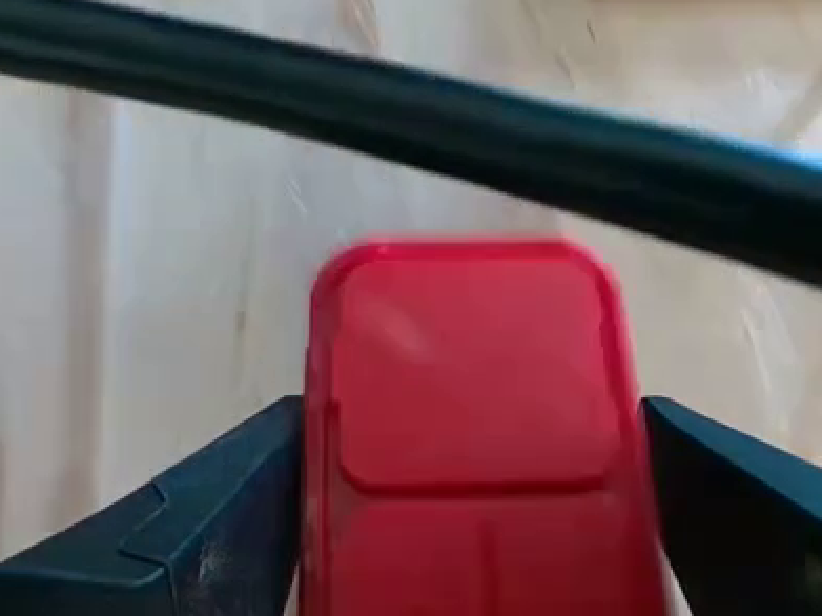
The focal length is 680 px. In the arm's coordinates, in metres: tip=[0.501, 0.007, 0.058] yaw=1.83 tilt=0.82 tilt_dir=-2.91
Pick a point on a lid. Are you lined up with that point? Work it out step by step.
Lid: at (341, 455)
Going straight down, the gripper lands at: (477, 423)
Gap right in the picture ≈ -0.020 m
Gap up in the picture ≈ -0.009 m
Picture right, in the arm's axes = (cos(yaw), sin(yaw)) = (cos(1.83), sin(1.83)) = (-0.256, 0.967)
Picture up, in the arm's axes = (-sin(yaw), cos(yaw)) = (-0.967, -0.256)
Move = gap right × picture right + gap up × picture up = -0.020 × (-0.256, 0.967) + (-0.009) × (-0.967, -0.256) = (0.014, -0.017) m
Goal = tip + move = (0.501, 0.007) + (0.014, -0.017) = (0.515, -0.010) m
Distance to move = √(0.014² + (-0.017)²) = 0.022 m
Lined up (within 0.02 m)? 0.022 ≥ 0.02, so no
